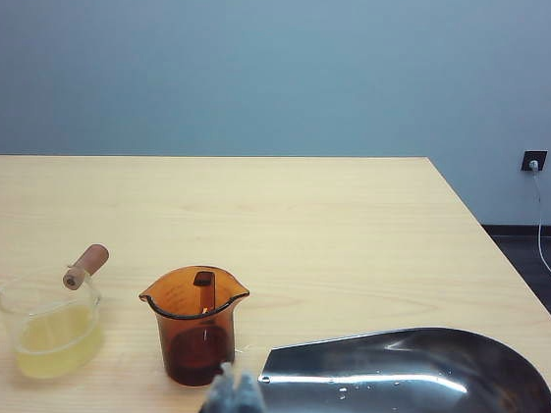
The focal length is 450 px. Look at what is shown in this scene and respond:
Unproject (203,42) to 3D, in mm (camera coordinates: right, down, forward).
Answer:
(-257, -589, 1615)

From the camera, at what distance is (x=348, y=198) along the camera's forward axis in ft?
1.89

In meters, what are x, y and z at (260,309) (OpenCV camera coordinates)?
(-0.012, 0.086, 0.374)

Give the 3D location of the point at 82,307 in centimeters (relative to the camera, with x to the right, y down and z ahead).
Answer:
(-13.7, 7.2, 31.8)

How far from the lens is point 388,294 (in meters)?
0.39

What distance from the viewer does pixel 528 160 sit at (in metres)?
1.87

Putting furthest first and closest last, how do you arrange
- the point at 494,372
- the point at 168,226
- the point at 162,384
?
the point at 168,226 > the point at 162,384 > the point at 494,372

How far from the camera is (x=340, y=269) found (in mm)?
428

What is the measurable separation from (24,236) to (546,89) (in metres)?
1.89

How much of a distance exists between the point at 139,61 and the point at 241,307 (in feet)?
4.84

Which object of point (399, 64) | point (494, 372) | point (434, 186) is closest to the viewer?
point (494, 372)

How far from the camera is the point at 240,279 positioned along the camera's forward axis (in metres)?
0.41

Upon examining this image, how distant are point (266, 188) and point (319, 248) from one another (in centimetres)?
16.8

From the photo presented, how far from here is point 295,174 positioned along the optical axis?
65.3 cm

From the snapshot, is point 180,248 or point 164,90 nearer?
point 180,248

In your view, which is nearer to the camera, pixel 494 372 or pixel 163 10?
pixel 494 372

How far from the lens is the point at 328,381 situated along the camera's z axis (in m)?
0.28

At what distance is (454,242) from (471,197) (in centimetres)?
161.4

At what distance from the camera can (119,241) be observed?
0.48m

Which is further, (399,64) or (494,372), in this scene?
(399,64)

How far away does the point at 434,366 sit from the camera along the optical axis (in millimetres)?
284

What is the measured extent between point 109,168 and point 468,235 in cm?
50.6

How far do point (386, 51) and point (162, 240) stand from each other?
1430 millimetres
